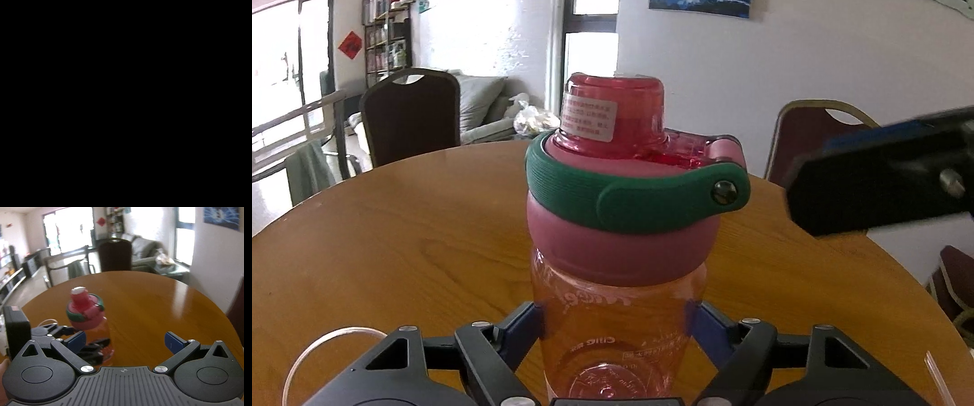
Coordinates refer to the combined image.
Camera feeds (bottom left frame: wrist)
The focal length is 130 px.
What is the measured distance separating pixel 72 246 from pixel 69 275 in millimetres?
4112

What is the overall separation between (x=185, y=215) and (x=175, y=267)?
0.806 meters

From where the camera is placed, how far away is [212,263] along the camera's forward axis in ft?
3.366

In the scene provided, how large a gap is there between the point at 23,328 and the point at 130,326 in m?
0.323

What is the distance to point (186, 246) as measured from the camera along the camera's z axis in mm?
1435

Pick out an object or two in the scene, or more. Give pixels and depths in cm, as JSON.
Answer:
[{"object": "bottle", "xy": [92, 319], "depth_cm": 19.6}]

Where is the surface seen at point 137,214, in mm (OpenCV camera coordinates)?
(333, -2097, 2285)

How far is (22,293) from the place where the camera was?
2467 millimetres

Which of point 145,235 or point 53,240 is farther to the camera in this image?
point 53,240

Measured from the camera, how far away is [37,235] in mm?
3269

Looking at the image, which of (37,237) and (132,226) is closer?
(132,226)

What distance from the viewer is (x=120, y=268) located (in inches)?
53.95

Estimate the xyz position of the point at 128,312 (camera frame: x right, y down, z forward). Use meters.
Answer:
(0.024, 0.021, 0.454)

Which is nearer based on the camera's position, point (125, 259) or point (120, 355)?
point (120, 355)

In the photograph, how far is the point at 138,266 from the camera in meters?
1.818

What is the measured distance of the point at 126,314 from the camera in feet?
1.462

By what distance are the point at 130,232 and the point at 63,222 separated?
2838 mm

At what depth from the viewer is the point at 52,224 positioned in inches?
132.94
